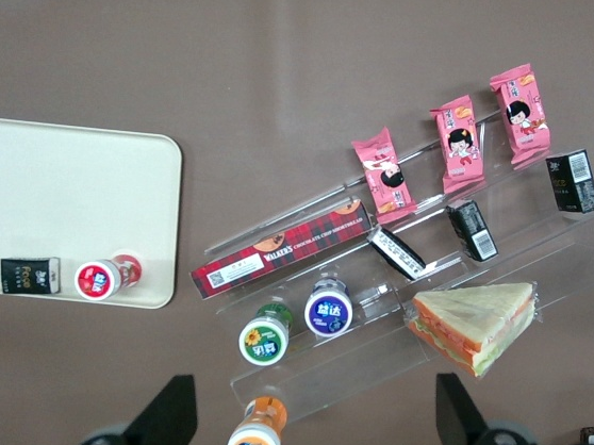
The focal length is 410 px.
Does the sandwich sit on the left-hand side of the gripper in this picture? Reply YES or NO.
NO
Along the gripper's pointing direction, how far is the fingertip plane from the sandwich?
approx. 24.8cm
